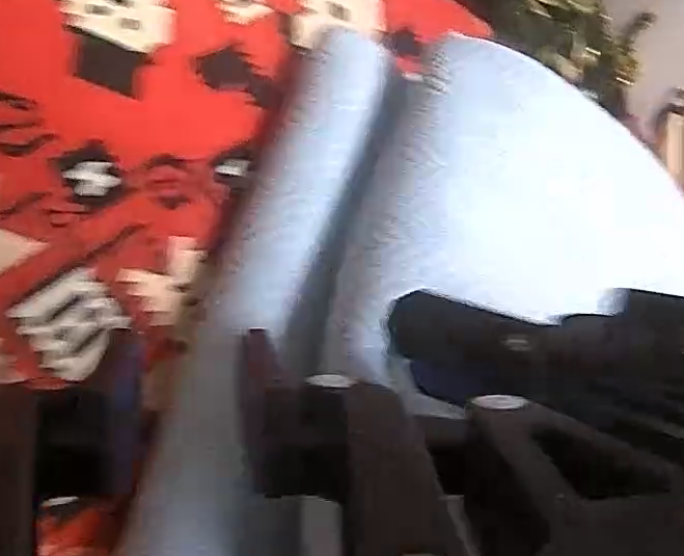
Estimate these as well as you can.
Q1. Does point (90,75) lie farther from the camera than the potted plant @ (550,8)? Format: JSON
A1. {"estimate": false}

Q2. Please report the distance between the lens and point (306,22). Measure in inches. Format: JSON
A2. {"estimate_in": 15.0}

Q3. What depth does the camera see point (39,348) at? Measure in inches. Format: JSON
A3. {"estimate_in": 9.5}

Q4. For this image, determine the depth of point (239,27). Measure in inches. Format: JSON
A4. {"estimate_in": 13.5}

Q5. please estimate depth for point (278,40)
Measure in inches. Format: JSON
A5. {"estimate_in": 14.2}

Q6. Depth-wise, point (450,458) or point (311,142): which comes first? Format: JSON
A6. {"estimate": "point (450,458)"}

